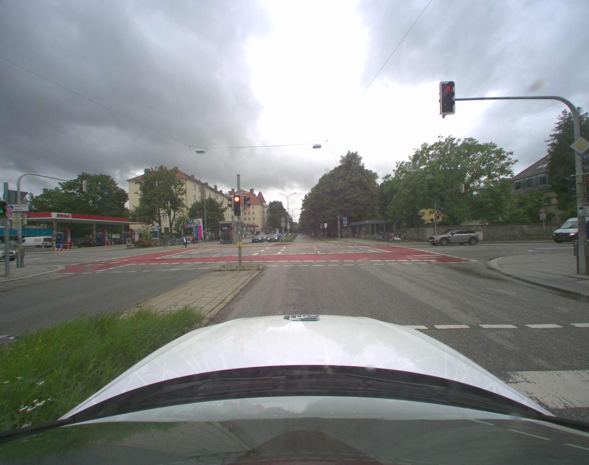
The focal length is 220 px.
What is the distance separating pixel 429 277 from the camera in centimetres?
718

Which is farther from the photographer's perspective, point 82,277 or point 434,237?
point 434,237

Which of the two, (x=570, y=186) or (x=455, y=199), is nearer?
(x=570, y=186)

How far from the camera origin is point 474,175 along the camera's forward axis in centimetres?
2555

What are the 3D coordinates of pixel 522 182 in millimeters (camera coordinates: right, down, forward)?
(39970, -8557, 39369)

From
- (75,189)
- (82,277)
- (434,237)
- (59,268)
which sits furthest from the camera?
(75,189)

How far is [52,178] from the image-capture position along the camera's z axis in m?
14.4

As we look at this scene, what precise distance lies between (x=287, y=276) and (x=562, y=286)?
7515 mm

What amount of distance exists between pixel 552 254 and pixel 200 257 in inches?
822

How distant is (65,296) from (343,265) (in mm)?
9382

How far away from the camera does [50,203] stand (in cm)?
6155

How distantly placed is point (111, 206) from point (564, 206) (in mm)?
91437

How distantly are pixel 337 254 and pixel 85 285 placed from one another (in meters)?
12.1

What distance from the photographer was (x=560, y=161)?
99.5ft

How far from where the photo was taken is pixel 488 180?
25323mm

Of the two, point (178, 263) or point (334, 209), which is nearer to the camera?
point (178, 263)

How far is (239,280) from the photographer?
22.6 ft

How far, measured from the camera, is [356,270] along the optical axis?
8687 millimetres

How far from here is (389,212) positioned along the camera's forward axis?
3188cm

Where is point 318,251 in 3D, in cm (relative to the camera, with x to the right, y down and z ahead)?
(157, 158, 1772)

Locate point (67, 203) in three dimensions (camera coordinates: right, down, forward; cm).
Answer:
(-5747, -675, 5473)

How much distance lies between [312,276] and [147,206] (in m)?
38.3

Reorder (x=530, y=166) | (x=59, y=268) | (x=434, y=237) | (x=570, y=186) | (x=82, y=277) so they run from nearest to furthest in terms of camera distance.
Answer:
(x=570, y=186)
(x=82, y=277)
(x=59, y=268)
(x=434, y=237)
(x=530, y=166)
